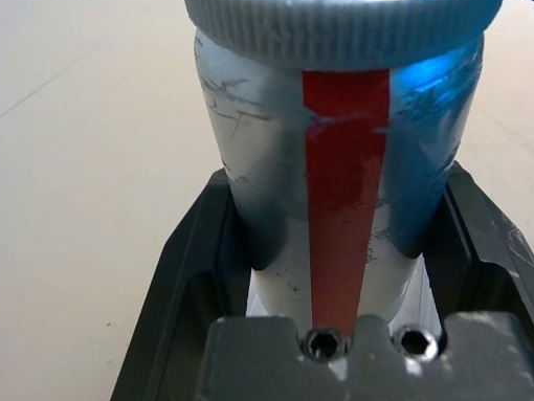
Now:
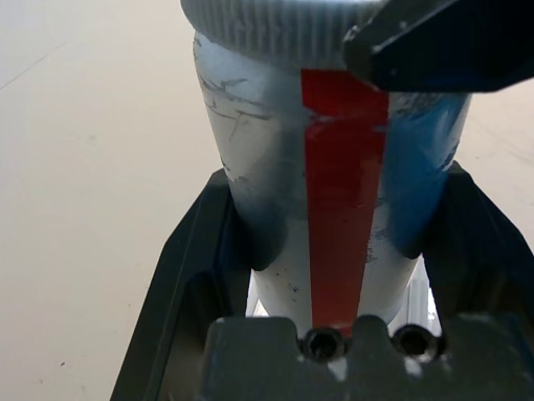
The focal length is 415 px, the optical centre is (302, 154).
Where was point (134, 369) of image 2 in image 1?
on the gripper
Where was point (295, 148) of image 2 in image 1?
on the gripper
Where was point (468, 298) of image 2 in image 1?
on the gripper
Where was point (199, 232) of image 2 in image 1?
on the gripper
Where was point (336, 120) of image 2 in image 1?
on the gripper
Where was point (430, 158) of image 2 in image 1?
on the gripper
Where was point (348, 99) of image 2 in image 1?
on the gripper
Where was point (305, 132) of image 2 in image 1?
on the gripper
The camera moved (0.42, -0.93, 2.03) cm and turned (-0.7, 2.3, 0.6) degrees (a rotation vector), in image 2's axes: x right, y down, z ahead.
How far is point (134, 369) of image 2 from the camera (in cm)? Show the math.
Same point in image 1: it moves with the camera, so can't triangulate
Depth by eye ≈ 6.3 cm
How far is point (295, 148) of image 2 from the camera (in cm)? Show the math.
Same point in image 1: it moves with the camera, so can't triangulate
Depth by eye ≈ 6.7 cm
